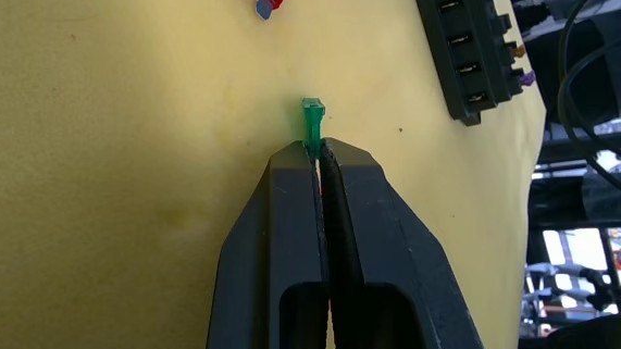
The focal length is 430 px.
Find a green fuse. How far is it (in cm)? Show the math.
Location: (312, 123)
Edges: (312, 98), (317, 157)
Span in the image = sqrt((317 - 312)^2 + (157 - 98)^2) = 59 px
True span: about 1.5 cm
Distance from the camera = focal length * true span / span in the image = 430 * 1.5 / 59 = 10.9 cm
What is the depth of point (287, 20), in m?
0.115
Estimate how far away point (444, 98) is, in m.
0.212
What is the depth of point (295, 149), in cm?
9.3
